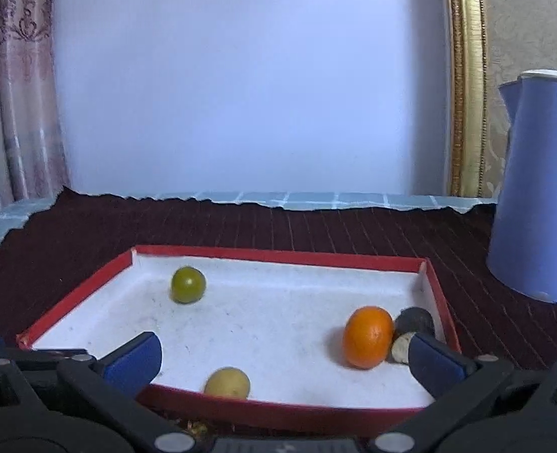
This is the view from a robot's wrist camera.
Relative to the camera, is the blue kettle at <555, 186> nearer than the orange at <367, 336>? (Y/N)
N
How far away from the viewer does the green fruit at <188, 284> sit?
33.4 cm
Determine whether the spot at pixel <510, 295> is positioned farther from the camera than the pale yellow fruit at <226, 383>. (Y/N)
Y
